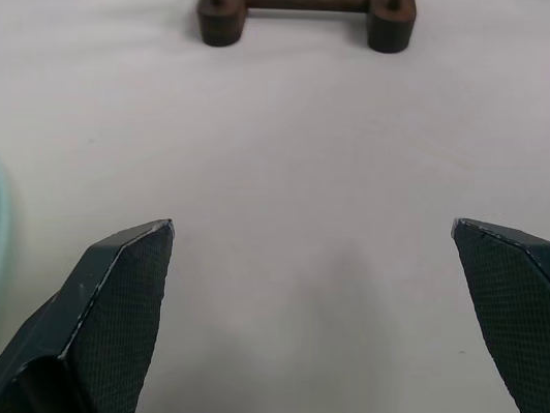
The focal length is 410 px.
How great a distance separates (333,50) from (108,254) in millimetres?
198

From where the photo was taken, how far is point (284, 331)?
13.4cm

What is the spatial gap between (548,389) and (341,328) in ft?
0.236

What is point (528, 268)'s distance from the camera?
7.3 cm

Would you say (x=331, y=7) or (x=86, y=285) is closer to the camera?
(x=86, y=285)

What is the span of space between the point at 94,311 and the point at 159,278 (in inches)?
1.16

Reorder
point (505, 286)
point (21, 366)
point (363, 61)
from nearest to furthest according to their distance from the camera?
point (21, 366) → point (505, 286) → point (363, 61)

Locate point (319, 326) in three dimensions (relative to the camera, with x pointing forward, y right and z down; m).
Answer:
(0.136, 0.015, 0.040)

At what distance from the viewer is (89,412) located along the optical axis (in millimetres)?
61

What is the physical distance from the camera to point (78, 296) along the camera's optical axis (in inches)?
2.53

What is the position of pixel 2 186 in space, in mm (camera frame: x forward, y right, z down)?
(163, -109, -8)

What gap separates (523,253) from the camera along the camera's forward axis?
0.074 m

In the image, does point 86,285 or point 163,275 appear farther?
point 163,275

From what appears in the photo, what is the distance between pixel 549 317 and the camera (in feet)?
0.221

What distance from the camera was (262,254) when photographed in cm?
15.3

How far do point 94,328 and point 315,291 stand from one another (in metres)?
0.092

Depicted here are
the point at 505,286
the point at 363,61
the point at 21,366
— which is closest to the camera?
the point at 21,366

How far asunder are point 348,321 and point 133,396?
0.080m

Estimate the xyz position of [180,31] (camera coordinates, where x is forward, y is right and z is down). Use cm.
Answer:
(24.6, -5.8, -10.7)

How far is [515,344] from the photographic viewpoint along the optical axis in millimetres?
77

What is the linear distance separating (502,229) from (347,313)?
0.209 ft

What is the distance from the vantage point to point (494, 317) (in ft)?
0.279

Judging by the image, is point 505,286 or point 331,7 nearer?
point 505,286
